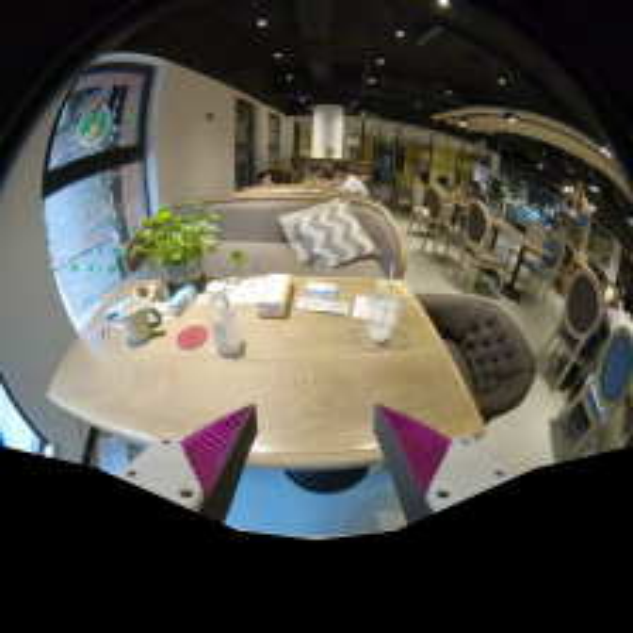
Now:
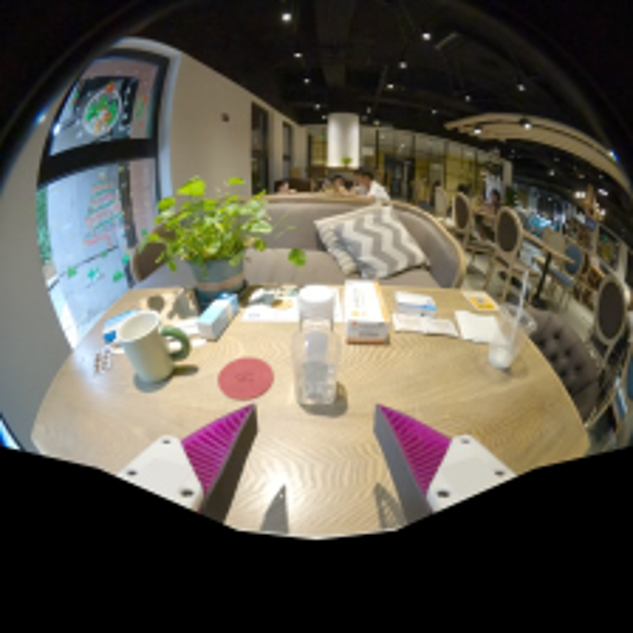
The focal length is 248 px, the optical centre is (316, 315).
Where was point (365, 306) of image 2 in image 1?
[272, 292]
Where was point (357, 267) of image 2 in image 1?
[310, 257]
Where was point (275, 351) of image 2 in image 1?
[213, 322]
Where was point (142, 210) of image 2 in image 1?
[133, 209]
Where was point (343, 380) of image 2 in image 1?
[247, 339]
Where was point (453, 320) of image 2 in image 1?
[351, 303]
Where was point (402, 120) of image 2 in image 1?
[388, 111]
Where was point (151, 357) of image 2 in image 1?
[139, 326]
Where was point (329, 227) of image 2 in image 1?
[289, 223]
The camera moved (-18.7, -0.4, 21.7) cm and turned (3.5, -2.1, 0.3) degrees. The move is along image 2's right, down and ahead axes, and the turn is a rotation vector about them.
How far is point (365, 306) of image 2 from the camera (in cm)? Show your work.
In image 1: (272, 292)
Lens distortion: small
With the camera's turn undone = (272, 292) rotated by (-3.5, 2.1, -0.3) degrees = (281, 308)
Shift in x = 281 − 365 = -84 px
Pixels from centre = 281 − 316 = -35 px
Depth = (focal length × move right − pixels from centre × move ahead) ÷ shift = (248 × (-18.7) − (-35) × 21.7) ÷ (-84) = (-4637.6 − (-759.5)) ÷ (-84) = -3878.1 ÷ (-84) = 46.2 cm
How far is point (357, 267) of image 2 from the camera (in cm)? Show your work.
In image 1: (310, 257)
Lens distortion: small
With the camera's turn undone = (310, 257) rotated by (-3.5, 2.1, -0.3) degrees = (319, 273)
Shift in x = 319 − 357 = -38 px
Pixels from centre = 319 − 316 = 3 px
Depth = (focal length × move right − pixels from centre × move ahead) ÷ shift = (248 × (-18.7) − 3 × 21.7) ÷ (-38) = (-4637.6 − 65.1) ÷ (-38) = -4702.7 ÷ (-38) = 123.8 cm
